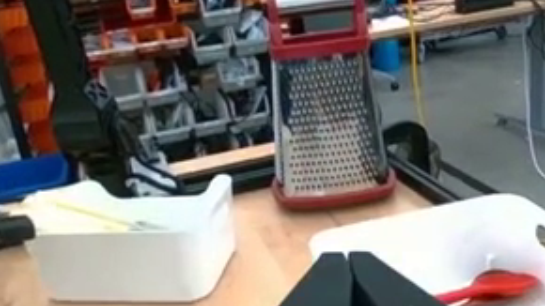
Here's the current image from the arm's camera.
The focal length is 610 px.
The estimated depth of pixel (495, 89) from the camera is 406.1 cm.
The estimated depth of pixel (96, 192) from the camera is 70.1 cm.
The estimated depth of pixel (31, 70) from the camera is 257.1 cm.
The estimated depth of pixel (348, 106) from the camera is 72.7 cm.
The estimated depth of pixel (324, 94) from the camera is 71.8 cm.
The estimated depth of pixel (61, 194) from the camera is 65.9 cm.
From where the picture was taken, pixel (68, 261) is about 59.5 cm away.
